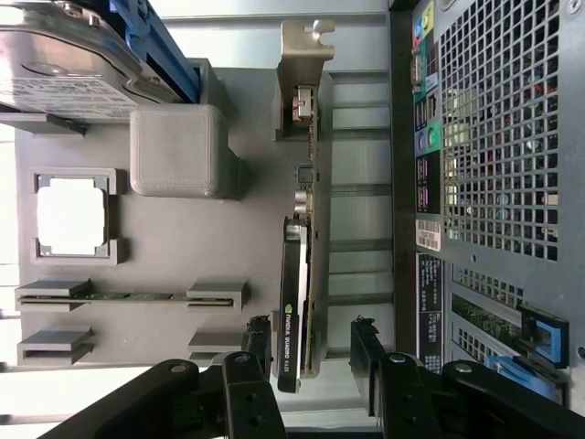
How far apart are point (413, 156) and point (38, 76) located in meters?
0.208

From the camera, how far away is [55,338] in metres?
0.237

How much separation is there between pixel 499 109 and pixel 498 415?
0.118m

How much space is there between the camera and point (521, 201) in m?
0.135

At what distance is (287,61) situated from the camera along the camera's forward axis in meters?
0.136

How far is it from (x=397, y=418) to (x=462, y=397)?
0.028 metres

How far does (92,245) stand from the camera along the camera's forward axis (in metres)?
0.236

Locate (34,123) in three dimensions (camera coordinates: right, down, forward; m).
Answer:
(-0.157, -0.061, 0.217)

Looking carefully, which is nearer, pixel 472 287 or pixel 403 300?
pixel 472 287

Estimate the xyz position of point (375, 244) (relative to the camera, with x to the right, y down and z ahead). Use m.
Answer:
(0.061, 0.015, 0.260)

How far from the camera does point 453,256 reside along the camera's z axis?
0.629ft

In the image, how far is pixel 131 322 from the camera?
25.3 cm

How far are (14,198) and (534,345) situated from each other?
0.318m

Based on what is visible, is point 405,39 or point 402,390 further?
point 405,39

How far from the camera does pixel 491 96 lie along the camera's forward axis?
0.153 metres

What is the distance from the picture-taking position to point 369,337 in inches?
5.06

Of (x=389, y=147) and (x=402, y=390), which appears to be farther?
(x=389, y=147)

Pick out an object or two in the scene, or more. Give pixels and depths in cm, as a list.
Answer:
- silver bracket [306, 47]: 13.0 cm
- gpu [301, 265]: 17.9 cm
